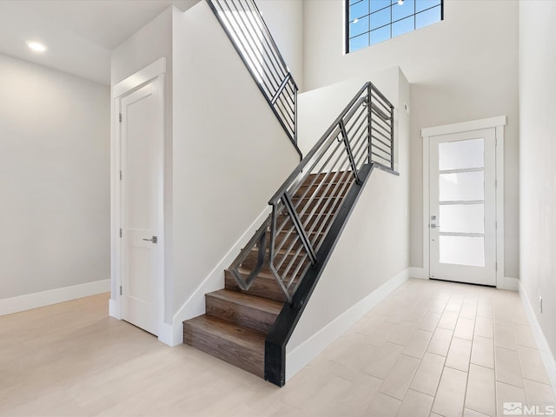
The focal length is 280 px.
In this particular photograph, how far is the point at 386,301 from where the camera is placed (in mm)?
3559

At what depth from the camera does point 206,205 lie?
270 centimetres

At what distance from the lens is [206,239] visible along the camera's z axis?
2.70m

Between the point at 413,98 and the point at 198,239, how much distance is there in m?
4.38

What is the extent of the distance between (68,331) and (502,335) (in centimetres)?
405

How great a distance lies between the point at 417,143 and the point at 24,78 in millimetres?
5654

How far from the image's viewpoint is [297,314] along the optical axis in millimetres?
2027

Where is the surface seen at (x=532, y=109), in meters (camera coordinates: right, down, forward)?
(2.58, -1.00, 2.88)

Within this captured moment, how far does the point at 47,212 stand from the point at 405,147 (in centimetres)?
519

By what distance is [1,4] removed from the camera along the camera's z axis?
245cm

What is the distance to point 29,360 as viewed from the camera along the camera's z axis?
2184 millimetres

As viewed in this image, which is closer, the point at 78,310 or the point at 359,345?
the point at 359,345

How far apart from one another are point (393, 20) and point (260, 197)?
4.56 meters

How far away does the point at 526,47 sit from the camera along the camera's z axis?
331cm

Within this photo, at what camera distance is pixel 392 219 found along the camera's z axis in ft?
13.1

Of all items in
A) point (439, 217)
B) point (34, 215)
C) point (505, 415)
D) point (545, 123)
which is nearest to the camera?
point (505, 415)

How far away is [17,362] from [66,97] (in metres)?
3.21

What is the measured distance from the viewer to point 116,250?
306 centimetres

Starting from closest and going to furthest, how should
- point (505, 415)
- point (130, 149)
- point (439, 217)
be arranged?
point (505, 415) → point (130, 149) → point (439, 217)

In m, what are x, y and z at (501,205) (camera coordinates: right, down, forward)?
(3.27, -0.04, 4.14)

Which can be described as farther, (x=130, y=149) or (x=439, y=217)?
(x=439, y=217)

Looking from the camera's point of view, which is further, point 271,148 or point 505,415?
point 271,148

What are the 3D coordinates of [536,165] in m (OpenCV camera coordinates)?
(2.37, -0.39, 2.60)
